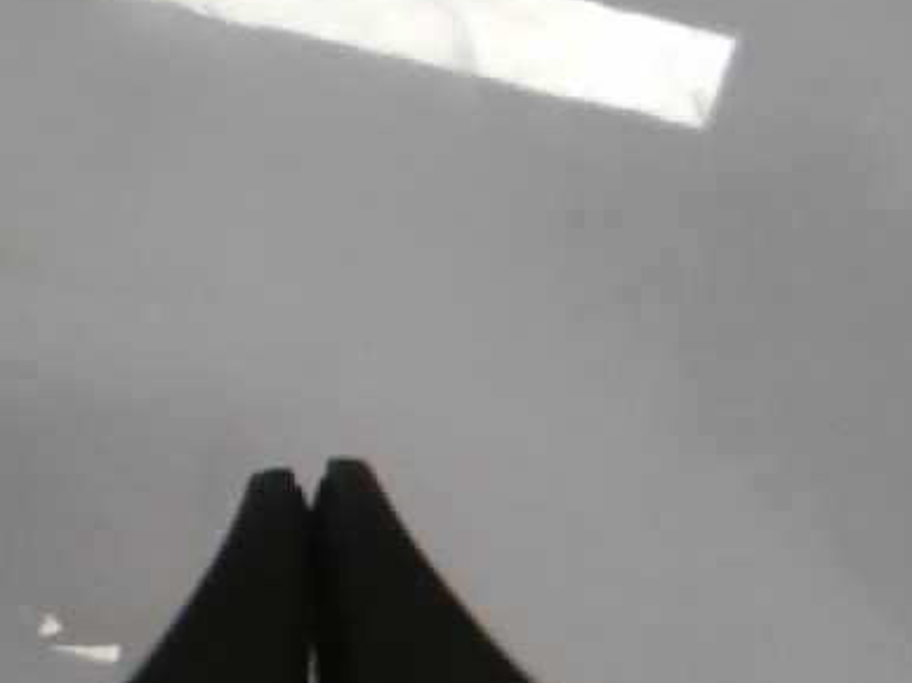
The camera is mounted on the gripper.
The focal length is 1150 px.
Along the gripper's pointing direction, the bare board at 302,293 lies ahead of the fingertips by 7.6 centimetres.
